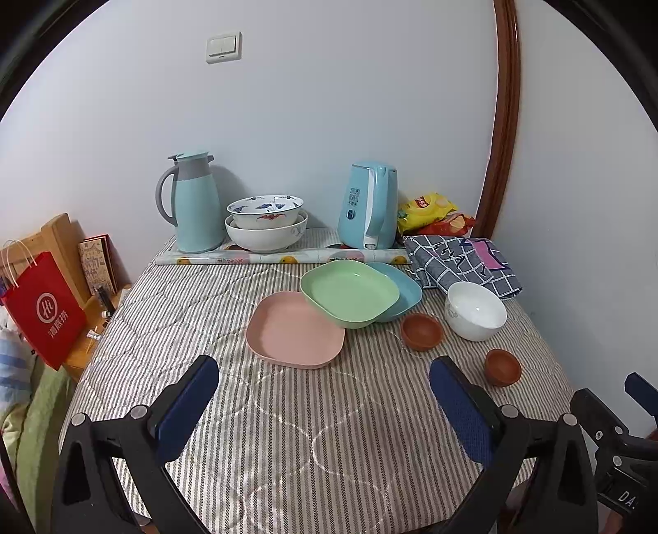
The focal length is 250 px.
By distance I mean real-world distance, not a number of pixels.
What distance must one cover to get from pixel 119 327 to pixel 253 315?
283 mm

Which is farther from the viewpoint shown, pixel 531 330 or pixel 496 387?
pixel 531 330

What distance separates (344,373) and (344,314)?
0.297 feet

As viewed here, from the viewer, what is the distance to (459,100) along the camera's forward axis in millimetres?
506

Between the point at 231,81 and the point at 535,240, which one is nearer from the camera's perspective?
the point at 231,81

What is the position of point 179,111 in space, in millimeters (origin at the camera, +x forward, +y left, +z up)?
(468, 387, 462)

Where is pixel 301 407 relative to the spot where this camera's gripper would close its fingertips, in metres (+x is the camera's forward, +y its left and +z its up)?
(0.163, 0.030, -0.120)

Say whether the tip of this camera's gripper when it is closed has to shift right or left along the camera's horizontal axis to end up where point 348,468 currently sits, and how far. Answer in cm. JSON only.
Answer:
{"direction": "right", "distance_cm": 2.8}

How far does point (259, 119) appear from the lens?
1.718 feet

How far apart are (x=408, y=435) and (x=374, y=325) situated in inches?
7.61

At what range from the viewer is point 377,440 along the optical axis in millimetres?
260

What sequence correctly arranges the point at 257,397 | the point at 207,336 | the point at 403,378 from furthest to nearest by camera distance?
1. the point at 207,336
2. the point at 403,378
3. the point at 257,397

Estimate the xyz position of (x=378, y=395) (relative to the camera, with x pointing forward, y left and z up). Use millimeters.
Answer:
(310, -72, -148)

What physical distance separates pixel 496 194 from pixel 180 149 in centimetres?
95.4

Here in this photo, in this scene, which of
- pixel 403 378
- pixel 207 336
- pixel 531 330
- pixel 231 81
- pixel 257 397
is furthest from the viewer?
pixel 231 81

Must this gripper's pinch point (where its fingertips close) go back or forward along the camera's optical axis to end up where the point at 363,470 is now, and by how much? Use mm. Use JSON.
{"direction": "forward", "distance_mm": 99}

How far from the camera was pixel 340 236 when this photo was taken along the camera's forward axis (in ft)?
2.042

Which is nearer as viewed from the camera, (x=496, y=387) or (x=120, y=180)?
(x=496, y=387)

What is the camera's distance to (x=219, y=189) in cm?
61.5

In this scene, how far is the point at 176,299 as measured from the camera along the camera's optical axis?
0.439m

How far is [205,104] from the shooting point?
1.553 feet

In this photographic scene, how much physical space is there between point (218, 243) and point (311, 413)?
0.480m

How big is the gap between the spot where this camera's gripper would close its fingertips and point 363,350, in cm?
25.9

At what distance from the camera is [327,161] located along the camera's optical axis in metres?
0.609

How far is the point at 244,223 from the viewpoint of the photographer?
51.1 centimetres

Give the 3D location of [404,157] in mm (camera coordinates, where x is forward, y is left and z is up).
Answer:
(616, -220, 355)

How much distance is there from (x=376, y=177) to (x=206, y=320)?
42.0 centimetres
